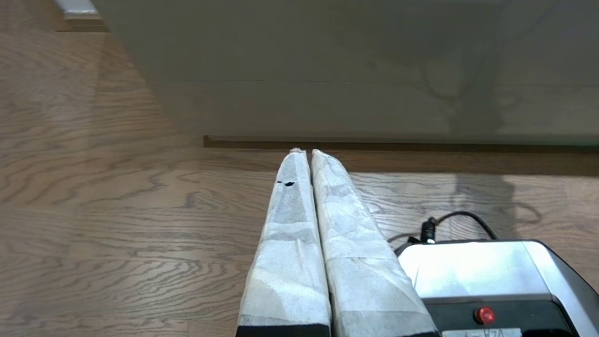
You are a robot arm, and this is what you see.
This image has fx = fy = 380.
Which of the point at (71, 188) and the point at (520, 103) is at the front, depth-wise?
point at (520, 103)
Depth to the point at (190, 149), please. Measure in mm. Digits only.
964
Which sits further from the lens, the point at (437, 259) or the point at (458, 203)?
point at (458, 203)
